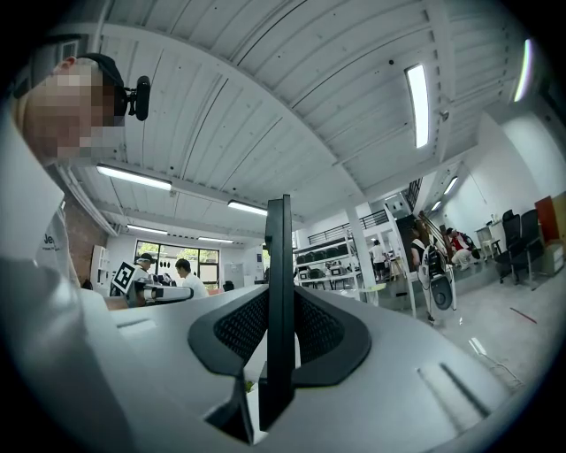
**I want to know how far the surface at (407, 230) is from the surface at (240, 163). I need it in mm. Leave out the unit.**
8405

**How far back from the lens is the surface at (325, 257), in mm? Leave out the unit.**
3040

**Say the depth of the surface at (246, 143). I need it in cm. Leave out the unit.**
162.1

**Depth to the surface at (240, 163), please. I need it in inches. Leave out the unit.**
75.6

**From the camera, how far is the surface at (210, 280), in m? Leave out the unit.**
4.894

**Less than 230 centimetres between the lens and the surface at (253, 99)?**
yes

